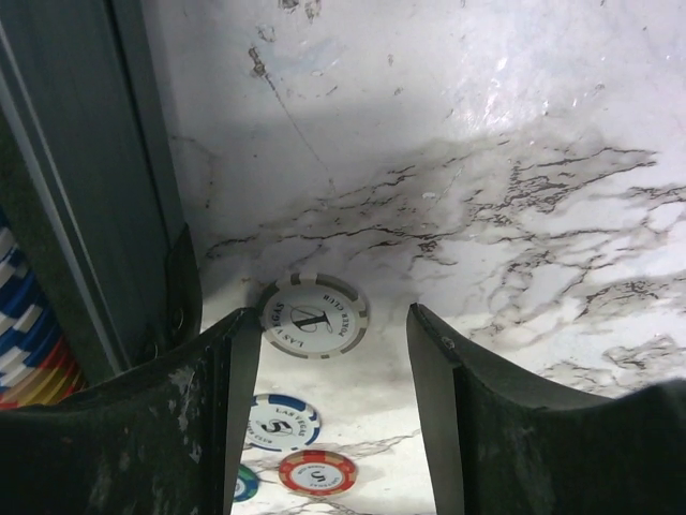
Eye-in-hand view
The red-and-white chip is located 11cm from the end effector's fingertips.
